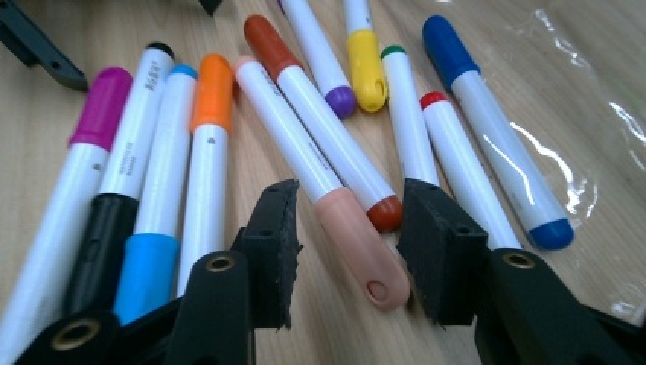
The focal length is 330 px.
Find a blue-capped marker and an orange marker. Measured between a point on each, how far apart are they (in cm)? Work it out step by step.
Blue-capped marker: pixel (535, 203), depth: about 13.1 cm
Orange marker: pixel (203, 238), depth: about 11.9 cm
Offset across the image: about 12.9 cm
Depth offset = 13.1 - 11.9 = 1.2 cm
Total distance = sqrt(offset across the image^2 + depth offset^2) = sqrt(12.9^2 + 1.2^2) = 13.0 cm
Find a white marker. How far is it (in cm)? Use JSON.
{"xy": [378, 271], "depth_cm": 11.4}
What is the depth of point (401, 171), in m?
0.151
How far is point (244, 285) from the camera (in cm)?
6.2
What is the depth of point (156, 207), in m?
0.123
